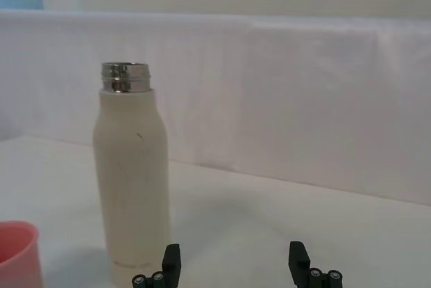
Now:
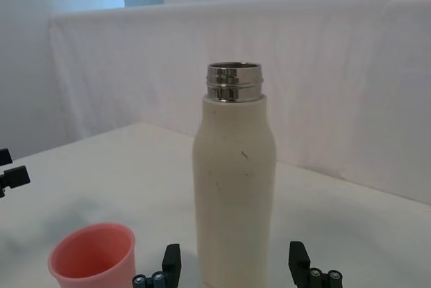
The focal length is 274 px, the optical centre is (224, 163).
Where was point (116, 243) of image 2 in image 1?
[13, 241]
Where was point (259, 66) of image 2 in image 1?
[146, 65]
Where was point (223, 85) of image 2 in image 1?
[117, 78]
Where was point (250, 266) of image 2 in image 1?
[155, 237]
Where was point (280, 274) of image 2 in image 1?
[183, 248]
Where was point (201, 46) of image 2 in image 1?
[90, 54]
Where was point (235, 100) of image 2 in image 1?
[128, 91]
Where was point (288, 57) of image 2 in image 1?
[175, 66]
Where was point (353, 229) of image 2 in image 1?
[241, 206]
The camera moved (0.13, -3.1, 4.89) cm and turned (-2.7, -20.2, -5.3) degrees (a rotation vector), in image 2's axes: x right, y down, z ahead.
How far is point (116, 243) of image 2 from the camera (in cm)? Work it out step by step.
In image 1: (13, 241)
Lens distortion: small
With the camera's turn undone = (13, 241) rotated by (2.7, 20.2, 5.3) degrees = (135, 203)
Shift in y = 203 - 243 = -40 px
Pixels from centre = 203 - 163 = 40 px
Depth = (focal length * move down - pixels from centre * move ahead) / shift = (274 * (-3.1) - 40 * 4.89) / (-40) = (-849.4 - 195.6) / (-40) = -1045 / (-40) = 26.1 cm
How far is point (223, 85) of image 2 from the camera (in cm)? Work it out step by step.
In image 1: (117, 78)
Lens distortion: small
With the camera's turn undone = (117, 78) rotated by (2.7, 20.2, 5.3) degrees = (226, 65)
Shift in y = 65 - 85 = -20 px
Pixels from centre = 65 - 163 = -98 px
Depth = (focal length * move down - pixels from centre * move ahead) / shift = (274 * (-3.1) - (-98) * 4.89) / (-20) = (-849.4 - (-479.22)) / (-20) = -370.18 / (-20) = 18.5 cm
